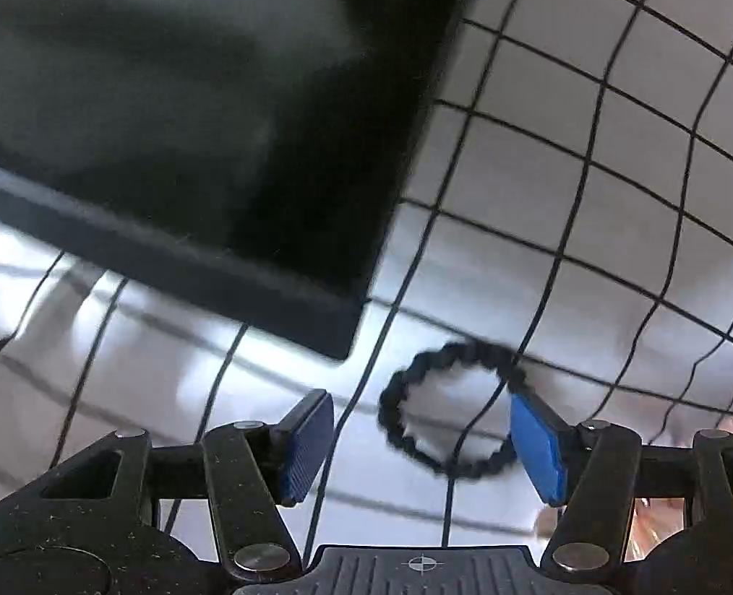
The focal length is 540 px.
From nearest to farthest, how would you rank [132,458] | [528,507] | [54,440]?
[132,458]
[54,440]
[528,507]

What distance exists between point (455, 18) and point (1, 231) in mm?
207

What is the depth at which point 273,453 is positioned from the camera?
0.324 feet

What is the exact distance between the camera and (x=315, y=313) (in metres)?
0.113

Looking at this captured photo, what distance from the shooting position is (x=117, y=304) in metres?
0.181

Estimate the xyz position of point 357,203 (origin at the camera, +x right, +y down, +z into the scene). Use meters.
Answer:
(-0.002, -0.017, 0.096)

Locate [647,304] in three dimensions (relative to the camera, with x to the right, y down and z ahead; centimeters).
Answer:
(11.1, 0.4, 19.4)

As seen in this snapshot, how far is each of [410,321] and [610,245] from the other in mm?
83

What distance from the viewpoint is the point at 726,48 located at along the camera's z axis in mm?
172

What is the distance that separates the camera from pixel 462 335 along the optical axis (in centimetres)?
19.1

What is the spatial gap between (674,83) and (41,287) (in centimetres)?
26.7

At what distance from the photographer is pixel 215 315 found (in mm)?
119

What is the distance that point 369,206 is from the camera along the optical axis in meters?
0.096

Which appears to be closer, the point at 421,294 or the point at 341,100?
the point at 341,100

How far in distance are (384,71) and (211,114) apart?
33 millimetres

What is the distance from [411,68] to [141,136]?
5.5 centimetres

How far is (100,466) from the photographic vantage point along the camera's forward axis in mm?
83

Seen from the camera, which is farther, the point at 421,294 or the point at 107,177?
the point at 421,294

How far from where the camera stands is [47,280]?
178 millimetres

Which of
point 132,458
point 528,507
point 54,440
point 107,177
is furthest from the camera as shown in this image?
point 528,507

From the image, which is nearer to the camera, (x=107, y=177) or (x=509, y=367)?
(x=107, y=177)

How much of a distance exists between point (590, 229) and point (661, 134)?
5.8cm

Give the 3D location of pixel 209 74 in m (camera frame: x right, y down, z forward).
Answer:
(-0.028, -0.038, 0.085)
